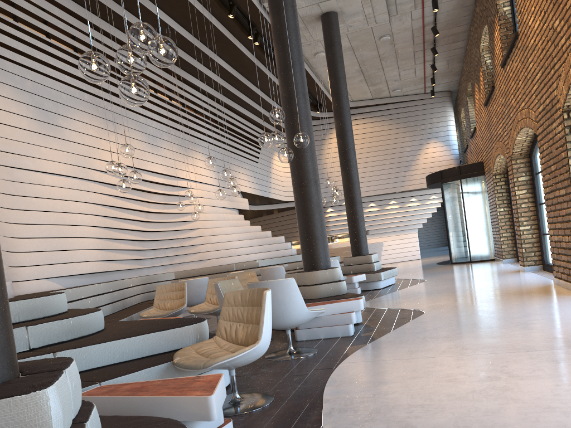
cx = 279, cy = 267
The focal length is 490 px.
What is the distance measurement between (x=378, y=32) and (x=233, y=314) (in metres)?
11.0

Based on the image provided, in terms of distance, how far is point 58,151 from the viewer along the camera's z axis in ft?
23.0

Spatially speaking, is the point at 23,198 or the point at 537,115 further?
the point at 537,115

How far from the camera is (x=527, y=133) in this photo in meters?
8.58

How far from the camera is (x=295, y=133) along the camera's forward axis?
254 inches

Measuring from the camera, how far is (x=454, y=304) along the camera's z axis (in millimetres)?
6578

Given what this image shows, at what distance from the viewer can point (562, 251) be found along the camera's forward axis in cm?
661

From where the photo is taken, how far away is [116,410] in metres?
2.56

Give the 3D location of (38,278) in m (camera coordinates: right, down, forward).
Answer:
(-3.13, 0.15, 6.38)

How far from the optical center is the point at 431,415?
2.68m

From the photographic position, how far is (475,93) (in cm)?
1347

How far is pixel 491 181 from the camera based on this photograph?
12514 mm

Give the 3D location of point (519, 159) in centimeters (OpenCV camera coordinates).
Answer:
(459, -206, 941)

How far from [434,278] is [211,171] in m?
5.82

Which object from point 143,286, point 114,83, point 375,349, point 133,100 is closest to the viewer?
point 133,100

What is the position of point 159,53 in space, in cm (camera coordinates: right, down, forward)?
(-67, -119, 272)

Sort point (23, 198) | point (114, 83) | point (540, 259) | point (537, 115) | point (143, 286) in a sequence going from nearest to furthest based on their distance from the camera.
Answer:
point (23, 198)
point (537, 115)
point (114, 83)
point (540, 259)
point (143, 286)

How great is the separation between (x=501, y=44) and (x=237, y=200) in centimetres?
724

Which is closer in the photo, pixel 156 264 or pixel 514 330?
pixel 514 330

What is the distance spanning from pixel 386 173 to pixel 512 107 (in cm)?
978

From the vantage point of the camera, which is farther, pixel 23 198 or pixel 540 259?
pixel 540 259

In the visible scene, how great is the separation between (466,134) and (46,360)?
19275mm

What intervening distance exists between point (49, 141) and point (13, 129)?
0.62 m
